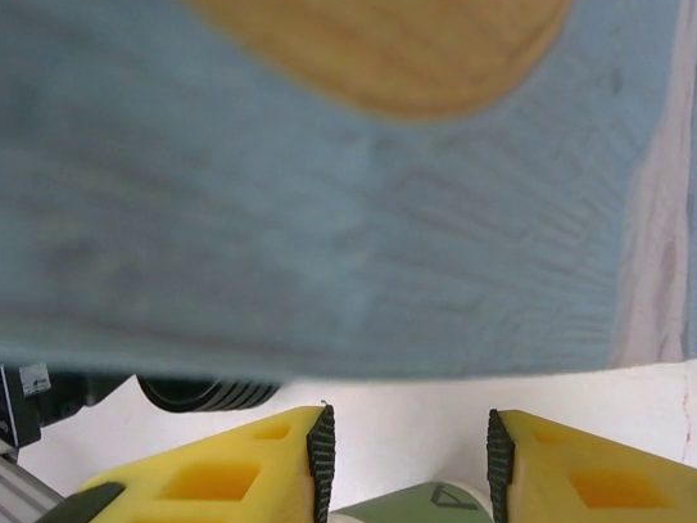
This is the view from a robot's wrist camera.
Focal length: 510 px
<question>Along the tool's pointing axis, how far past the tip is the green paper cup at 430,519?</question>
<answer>0.070 meters</answer>
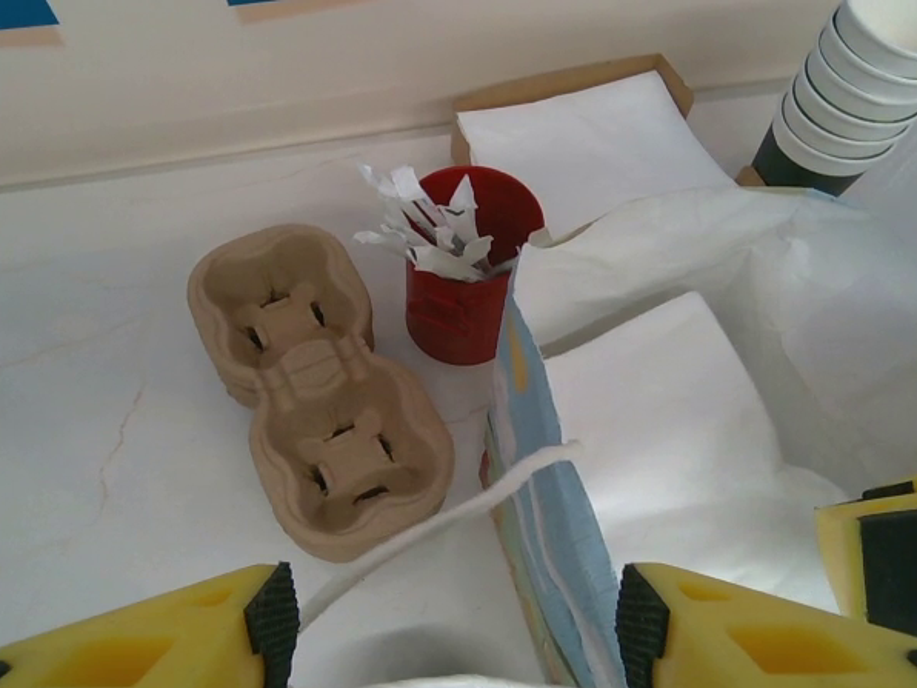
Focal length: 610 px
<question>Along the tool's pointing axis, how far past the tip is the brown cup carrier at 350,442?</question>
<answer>0.257 meters</answer>
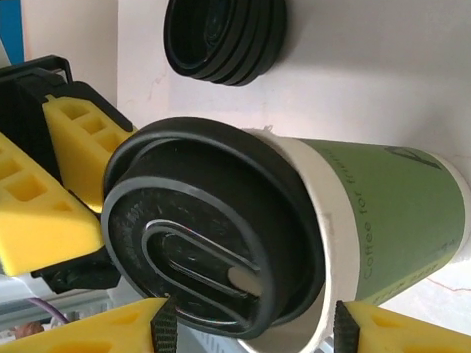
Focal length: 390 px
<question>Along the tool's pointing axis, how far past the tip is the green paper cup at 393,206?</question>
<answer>0.049 meters</answer>
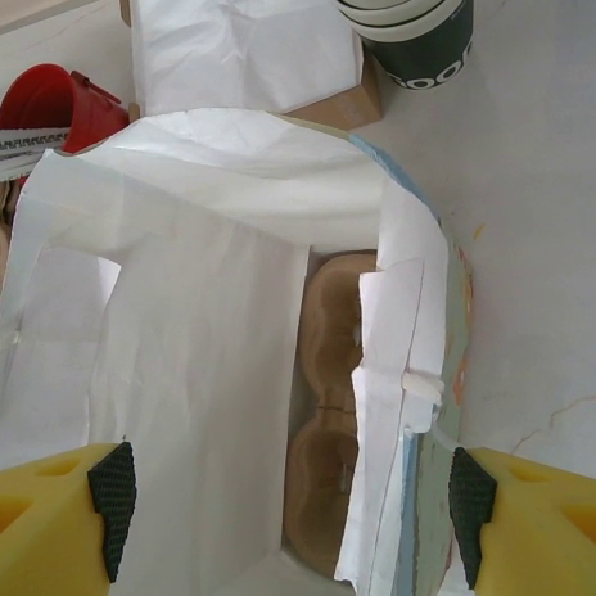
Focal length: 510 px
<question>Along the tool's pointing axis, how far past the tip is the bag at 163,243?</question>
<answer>0.154 meters</answer>
